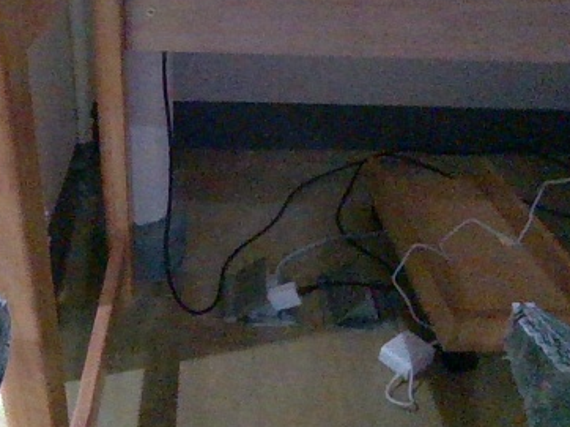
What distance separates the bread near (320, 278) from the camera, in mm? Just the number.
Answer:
no bread in this image
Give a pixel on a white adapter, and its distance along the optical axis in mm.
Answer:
(405, 360), 997 millimeters
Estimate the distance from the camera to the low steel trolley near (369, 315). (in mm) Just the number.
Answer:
low steel trolley not found
